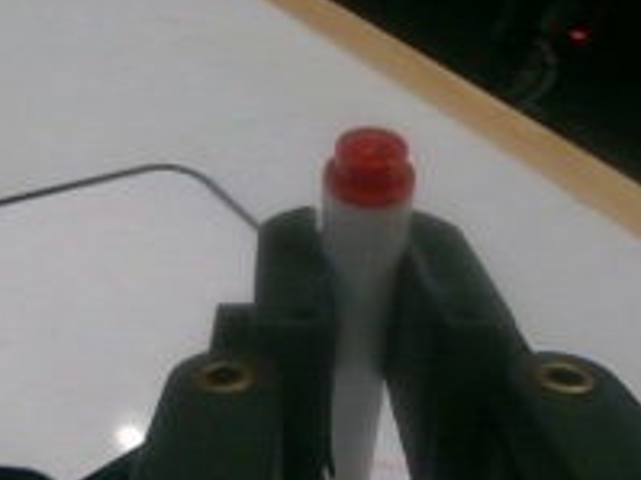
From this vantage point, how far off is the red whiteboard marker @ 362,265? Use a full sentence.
The red whiteboard marker @ 362,265 is at a depth of 9.0 centimetres.
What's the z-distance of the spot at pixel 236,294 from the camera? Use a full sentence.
The z-distance from the camera to the spot at pixel 236,294 is 23.3 centimetres.
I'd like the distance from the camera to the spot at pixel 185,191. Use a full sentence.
From the viewpoint of this photo, the spot at pixel 185,191 is 27.2 centimetres away.
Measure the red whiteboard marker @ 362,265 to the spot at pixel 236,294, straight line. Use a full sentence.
The estimated distance from the spot at pixel 236,294 to the red whiteboard marker @ 362,265 is 14.8 centimetres.
